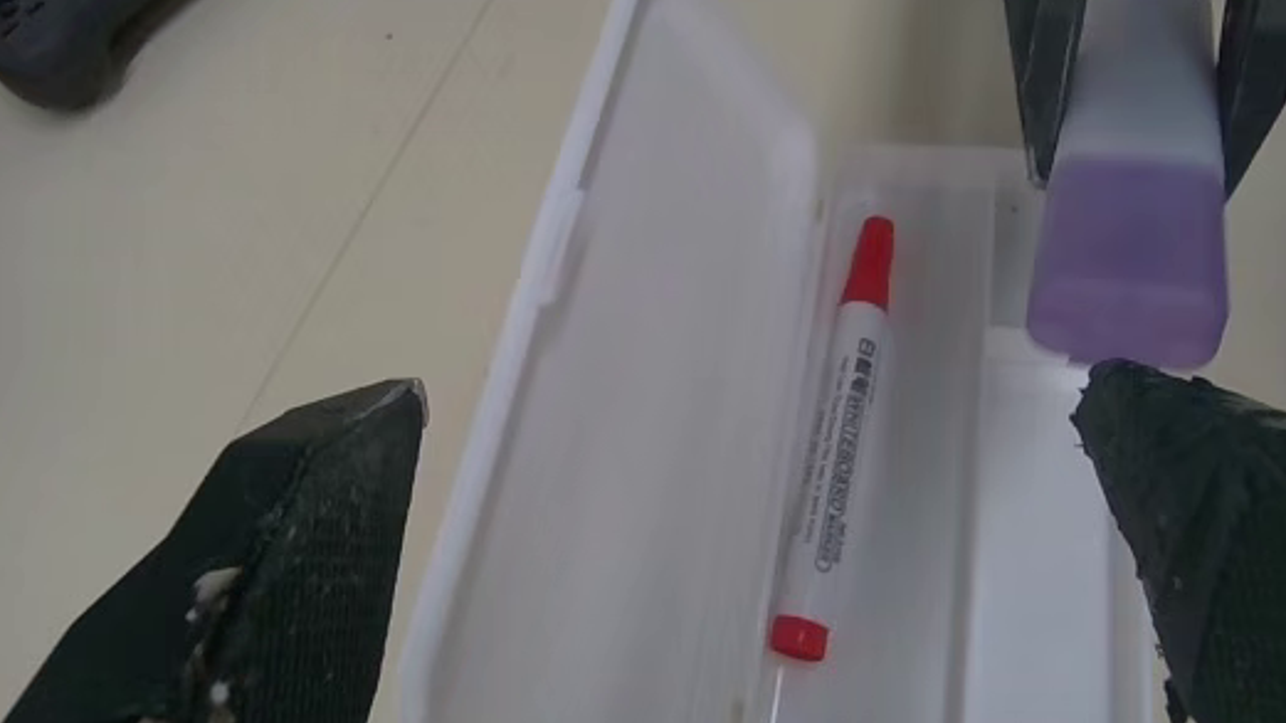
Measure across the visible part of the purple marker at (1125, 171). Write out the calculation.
Real size ≈ 2.7 cm
Opposite edges: (1051, 166), (1226, 179)
Size in the image = √((1226 − 1051)² + (179 − 166)²) = 175 px
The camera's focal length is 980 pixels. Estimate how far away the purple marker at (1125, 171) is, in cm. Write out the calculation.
Depth = focal length × real size / size in the image = 980 × 2.7 / 175 = 15.1 cm
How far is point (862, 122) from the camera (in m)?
0.313
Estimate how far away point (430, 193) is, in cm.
34.0
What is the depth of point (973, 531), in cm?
24.1
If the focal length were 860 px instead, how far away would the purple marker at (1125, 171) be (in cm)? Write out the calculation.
Depth = focal length × real size / size in the image = 860 × 2.7 / 175 = 13.3 cm
